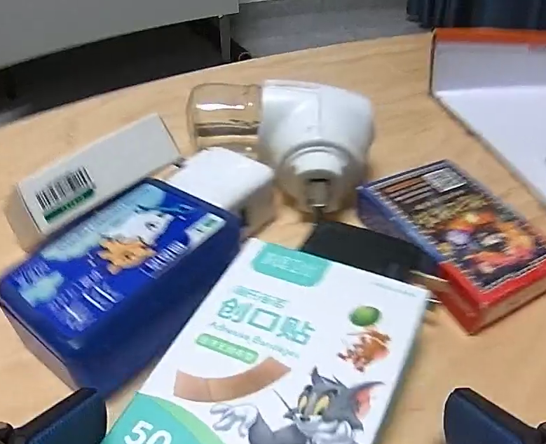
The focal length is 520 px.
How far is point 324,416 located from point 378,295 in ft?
0.154

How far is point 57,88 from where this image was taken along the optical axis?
134.6cm

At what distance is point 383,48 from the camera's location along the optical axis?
44.2 centimetres

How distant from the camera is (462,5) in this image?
58.78 inches

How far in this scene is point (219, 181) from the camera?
23.3cm

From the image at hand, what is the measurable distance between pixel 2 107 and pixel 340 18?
1159mm

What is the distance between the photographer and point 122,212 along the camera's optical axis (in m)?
0.208

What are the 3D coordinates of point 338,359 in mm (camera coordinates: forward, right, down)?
(144, 19, 39)

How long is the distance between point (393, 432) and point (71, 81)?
4.719ft

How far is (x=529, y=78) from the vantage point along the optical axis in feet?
1.227

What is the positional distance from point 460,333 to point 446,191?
7.3 cm

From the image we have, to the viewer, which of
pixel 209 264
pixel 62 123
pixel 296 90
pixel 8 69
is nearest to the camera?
pixel 209 264

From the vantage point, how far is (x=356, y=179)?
0.244 m

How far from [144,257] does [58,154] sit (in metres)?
0.169

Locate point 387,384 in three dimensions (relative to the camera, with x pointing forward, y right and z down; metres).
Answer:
(0.137, 0.032, 0.044)

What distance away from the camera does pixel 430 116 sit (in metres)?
0.339

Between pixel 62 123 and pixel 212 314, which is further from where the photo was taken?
pixel 62 123

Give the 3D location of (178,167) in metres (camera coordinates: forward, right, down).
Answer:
(0.242, -0.045, -0.026)

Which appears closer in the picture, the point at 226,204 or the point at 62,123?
the point at 226,204

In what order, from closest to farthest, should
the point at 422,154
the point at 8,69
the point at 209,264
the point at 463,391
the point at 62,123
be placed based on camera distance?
the point at 463,391, the point at 209,264, the point at 422,154, the point at 62,123, the point at 8,69

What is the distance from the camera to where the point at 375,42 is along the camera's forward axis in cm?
45.4

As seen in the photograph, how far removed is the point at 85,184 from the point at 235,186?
0.214 feet
